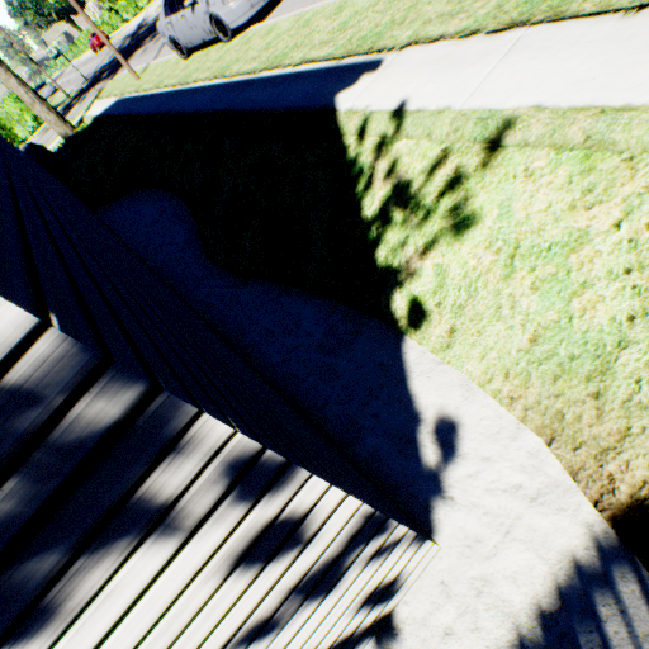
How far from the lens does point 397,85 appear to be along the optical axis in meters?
5.01

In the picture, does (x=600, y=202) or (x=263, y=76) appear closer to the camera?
(x=600, y=202)

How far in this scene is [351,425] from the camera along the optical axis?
12.9 ft

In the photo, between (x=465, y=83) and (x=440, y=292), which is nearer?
(x=440, y=292)

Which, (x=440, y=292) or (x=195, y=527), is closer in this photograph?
(x=195, y=527)

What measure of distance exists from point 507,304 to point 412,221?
53.4 inches

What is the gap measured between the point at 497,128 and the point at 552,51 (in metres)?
0.95

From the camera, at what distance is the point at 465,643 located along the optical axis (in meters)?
2.54

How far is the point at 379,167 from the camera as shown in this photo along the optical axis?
4641 mm

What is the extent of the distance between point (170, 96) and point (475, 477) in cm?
1294

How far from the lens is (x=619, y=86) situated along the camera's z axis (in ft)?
10.3

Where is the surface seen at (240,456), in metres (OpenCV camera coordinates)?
(-0.30, 0.48, 1.42)

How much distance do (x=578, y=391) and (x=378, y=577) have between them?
1.87m

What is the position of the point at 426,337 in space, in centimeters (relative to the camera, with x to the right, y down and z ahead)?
(100, 14, 400)

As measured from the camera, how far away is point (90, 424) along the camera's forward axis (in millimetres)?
1065

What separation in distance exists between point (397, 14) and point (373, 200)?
362cm

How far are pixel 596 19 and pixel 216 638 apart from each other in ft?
17.6

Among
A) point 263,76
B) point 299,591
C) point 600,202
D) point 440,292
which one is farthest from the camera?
point 263,76

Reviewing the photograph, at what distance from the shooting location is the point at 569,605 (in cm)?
240

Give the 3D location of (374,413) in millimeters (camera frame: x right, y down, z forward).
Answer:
(482, 874, 3874)

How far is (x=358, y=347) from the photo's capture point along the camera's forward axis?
14.6ft

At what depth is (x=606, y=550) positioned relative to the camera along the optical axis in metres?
2.47

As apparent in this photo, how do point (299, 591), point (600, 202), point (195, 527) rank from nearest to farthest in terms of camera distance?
point (195, 527)
point (299, 591)
point (600, 202)
